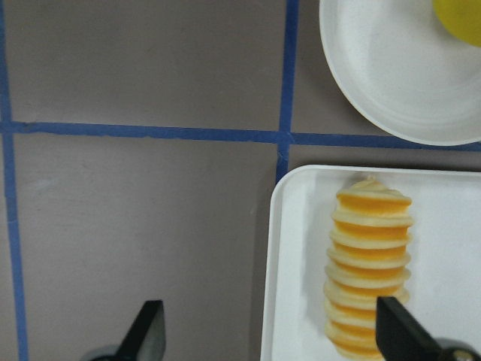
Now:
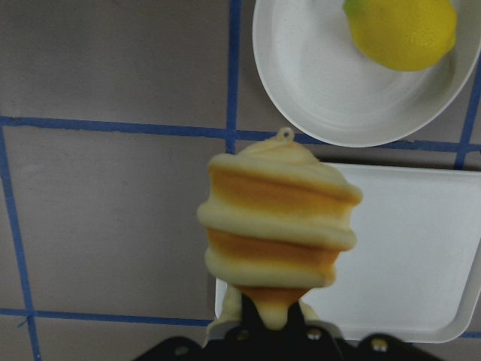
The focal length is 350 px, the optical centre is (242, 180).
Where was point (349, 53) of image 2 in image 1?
[426, 37]
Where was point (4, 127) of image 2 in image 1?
[15, 135]
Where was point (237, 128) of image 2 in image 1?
[291, 130]
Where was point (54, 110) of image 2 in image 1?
[75, 113]
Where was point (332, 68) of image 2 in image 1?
[407, 54]
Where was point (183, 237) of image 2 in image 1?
[223, 270]
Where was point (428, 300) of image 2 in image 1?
out of view
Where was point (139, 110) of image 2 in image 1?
[175, 111]
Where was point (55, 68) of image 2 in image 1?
[80, 62]
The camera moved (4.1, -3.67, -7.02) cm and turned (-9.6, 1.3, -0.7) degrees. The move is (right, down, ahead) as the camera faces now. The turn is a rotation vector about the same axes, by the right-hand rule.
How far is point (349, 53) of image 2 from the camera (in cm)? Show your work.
In image 1: (426, 37)
Lens distortion: small
With the camera's turn undone = (426, 37) rotated by (9.6, -1.3, 0.7) degrees = (434, -32)
Disparity in x = 434 - 349 = 85 px
Pixels from centre = 434 - 242 = 192 px
Depth = (focal length × move right - pixels from centre × move ahead) / disparity = (350 × 4.1 - 192 × (-7.02)) / 85 = (1435 - (-1347.84)) / 85 = 2782.84 / 85 = 32.7 cm
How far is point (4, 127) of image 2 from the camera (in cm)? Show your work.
In image 1: (15, 135)
Lens distortion: small
With the camera's turn undone = (15, 135) rotated by (9.6, -1.3, 0.7) degrees = (-4, 69)
Disparity in y = 69 - 127 = -58 px
Pixels from centre = 69 - 180 = -111 px
Depth = (focal length × move down - pixels from centre × move ahead) / disparity = (350 × (-3.67) - (-111) × (-7.02)) / (-58) = (-1284.5 - 779.22) / (-58) = -2063.72 / (-58) = 35.6 cm
